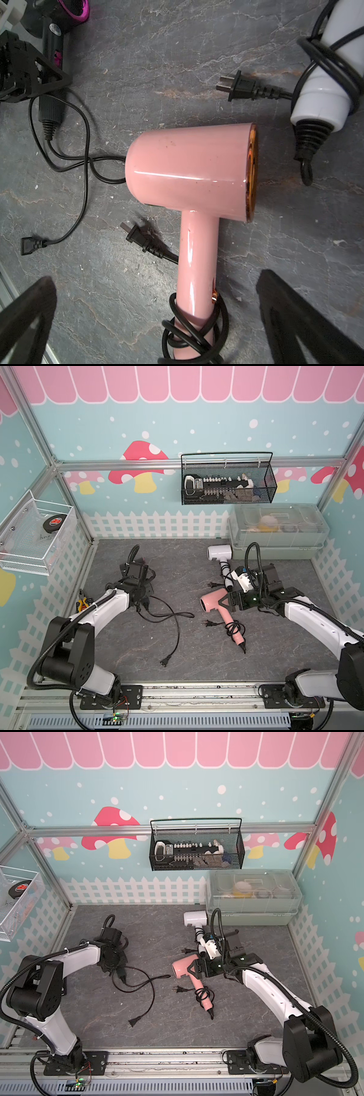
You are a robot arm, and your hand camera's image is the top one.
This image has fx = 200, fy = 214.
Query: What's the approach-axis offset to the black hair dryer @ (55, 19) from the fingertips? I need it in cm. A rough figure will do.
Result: 35
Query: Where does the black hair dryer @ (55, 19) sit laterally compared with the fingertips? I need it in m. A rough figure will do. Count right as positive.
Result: -0.17
